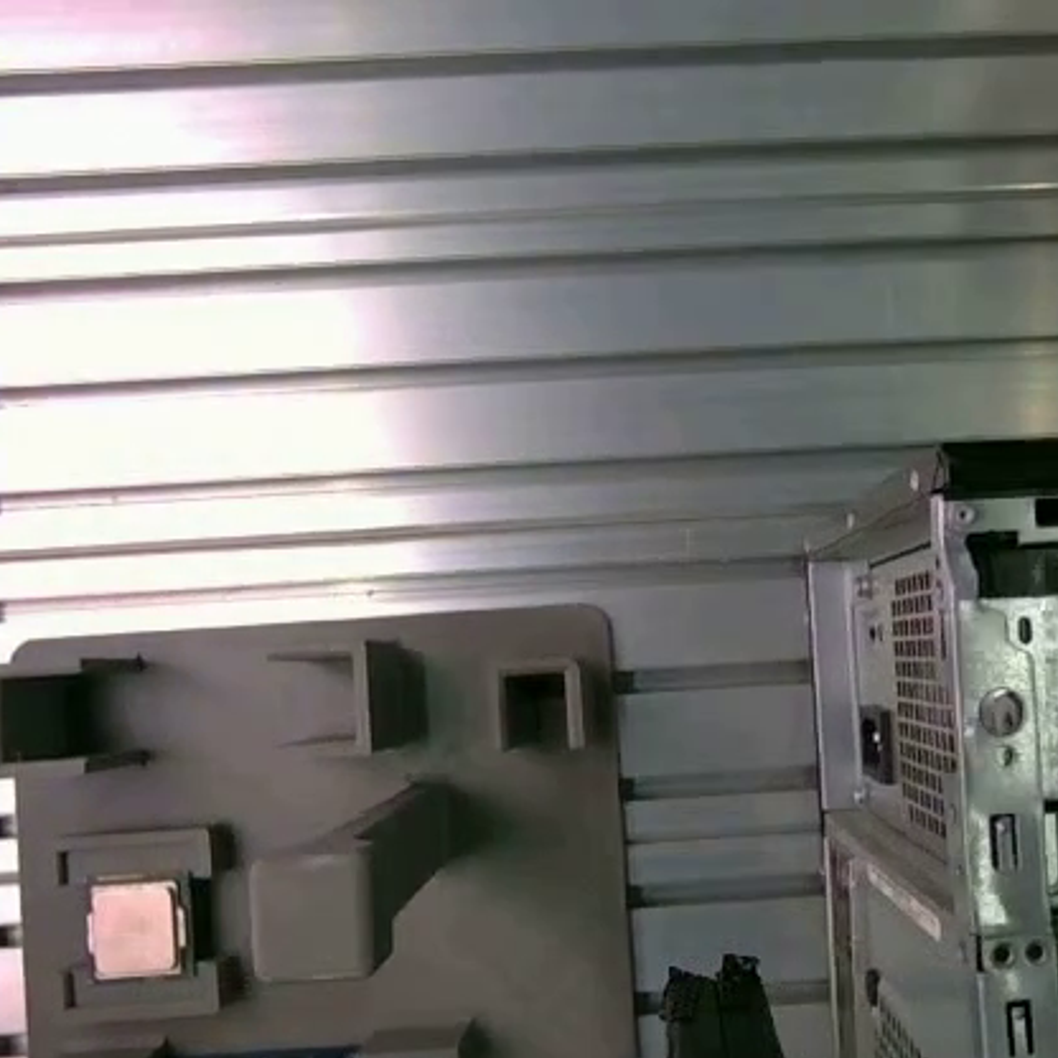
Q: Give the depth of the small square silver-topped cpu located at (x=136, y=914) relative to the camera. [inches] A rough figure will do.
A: 14 in
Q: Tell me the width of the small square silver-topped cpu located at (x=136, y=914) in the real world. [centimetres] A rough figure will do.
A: 3 cm
